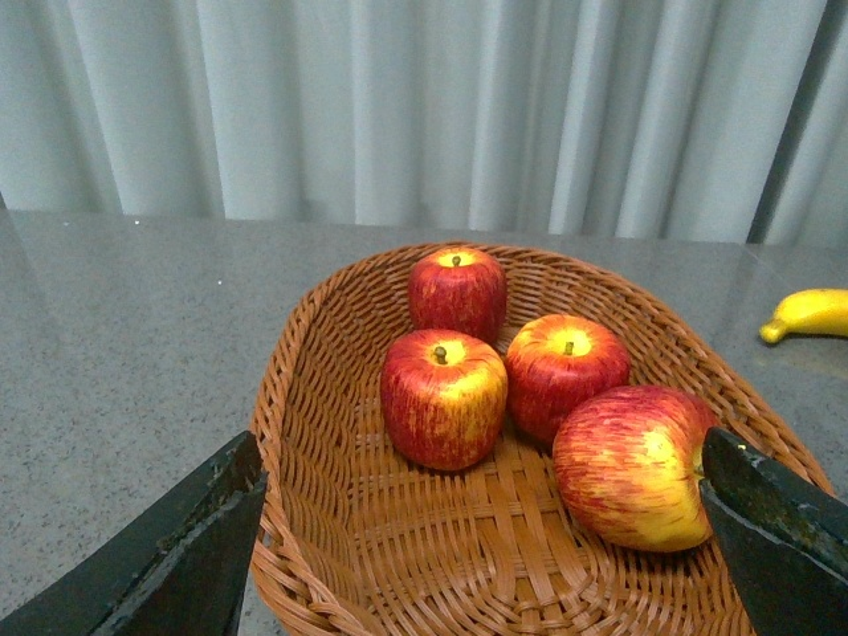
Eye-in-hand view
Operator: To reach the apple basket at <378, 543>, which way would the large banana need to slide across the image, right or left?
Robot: left
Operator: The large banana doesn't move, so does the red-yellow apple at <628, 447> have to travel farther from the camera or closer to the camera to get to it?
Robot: farther
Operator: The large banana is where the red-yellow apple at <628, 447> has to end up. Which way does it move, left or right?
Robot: right
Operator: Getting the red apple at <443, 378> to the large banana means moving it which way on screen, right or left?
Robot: right
